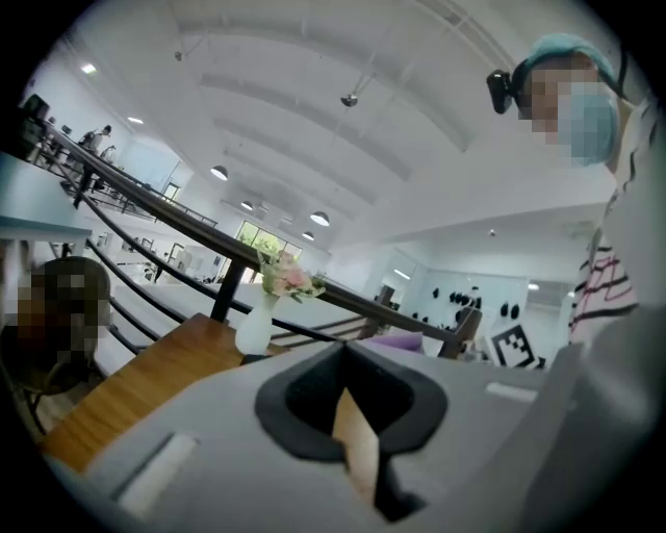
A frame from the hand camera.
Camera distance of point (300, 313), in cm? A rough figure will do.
It's 246 cm away.

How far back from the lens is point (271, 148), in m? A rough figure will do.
Roughly 3.81 m.

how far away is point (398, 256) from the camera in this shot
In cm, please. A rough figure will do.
Close to 460 cm.

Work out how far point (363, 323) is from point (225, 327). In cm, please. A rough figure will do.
Approximately 289 cm.

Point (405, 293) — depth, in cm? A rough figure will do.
It's 461 cm away.

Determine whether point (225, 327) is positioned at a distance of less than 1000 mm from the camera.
Yes.

